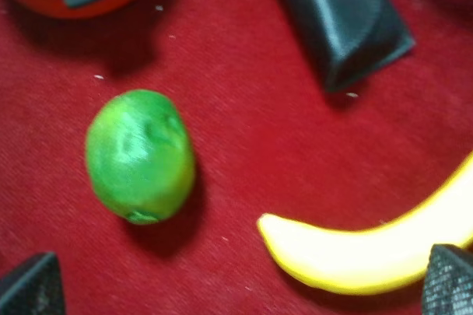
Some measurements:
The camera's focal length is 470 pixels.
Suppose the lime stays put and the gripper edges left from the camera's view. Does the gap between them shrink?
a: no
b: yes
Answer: b
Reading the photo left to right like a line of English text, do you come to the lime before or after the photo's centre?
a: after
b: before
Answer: b
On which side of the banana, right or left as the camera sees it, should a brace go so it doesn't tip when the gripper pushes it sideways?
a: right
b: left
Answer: a
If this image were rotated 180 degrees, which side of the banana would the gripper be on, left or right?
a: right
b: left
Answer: a
